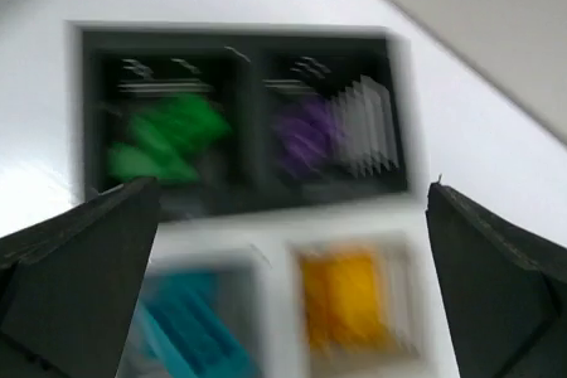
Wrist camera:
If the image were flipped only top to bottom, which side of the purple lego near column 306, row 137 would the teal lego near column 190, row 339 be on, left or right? left
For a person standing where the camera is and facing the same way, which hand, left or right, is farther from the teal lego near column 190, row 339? right
